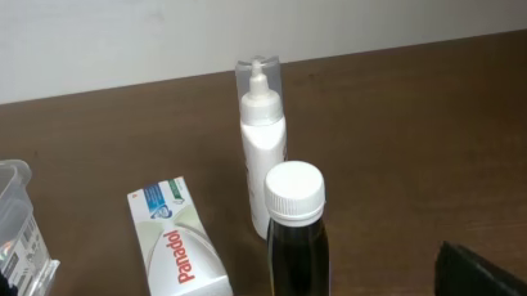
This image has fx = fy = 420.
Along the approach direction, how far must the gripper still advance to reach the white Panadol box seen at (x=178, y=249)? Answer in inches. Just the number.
6.4

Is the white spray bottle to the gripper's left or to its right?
right

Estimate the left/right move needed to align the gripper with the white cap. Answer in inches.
right: 1.8

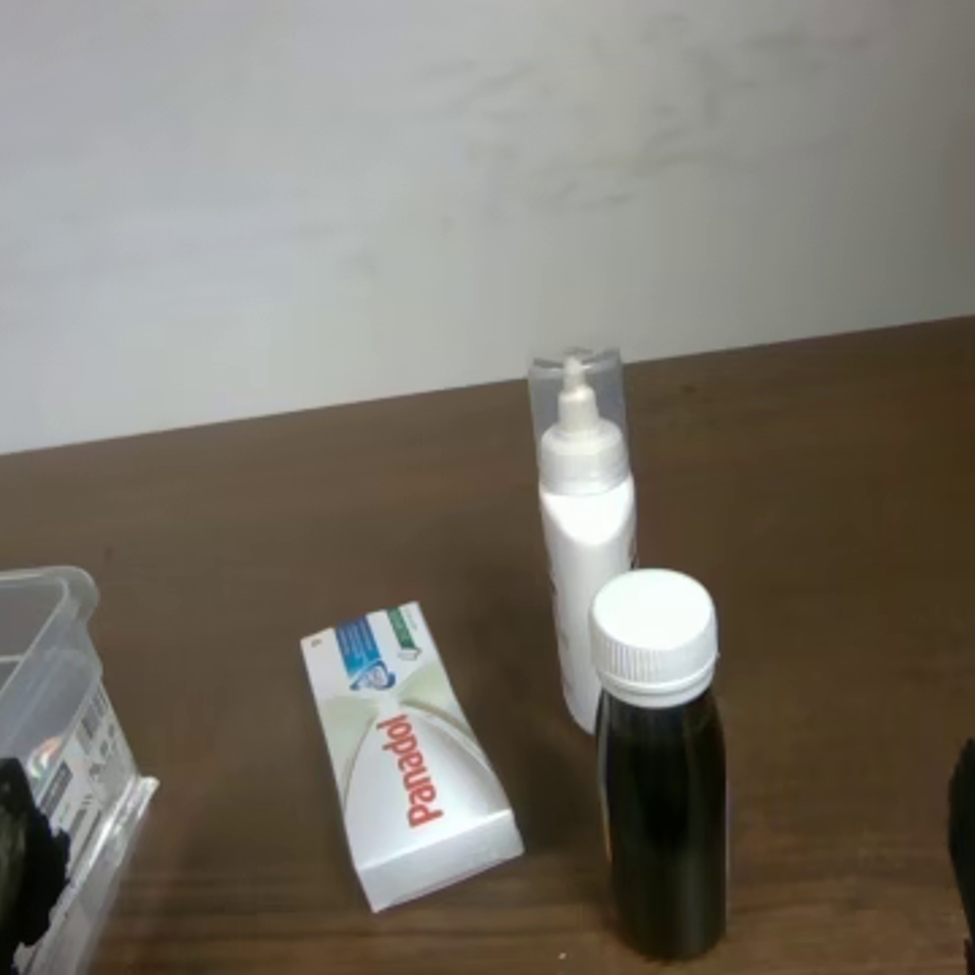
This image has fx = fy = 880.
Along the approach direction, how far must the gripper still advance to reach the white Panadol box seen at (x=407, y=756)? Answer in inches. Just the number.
6.3

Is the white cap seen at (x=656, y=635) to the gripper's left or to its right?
right

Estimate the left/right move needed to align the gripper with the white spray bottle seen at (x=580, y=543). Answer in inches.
right: 1.5

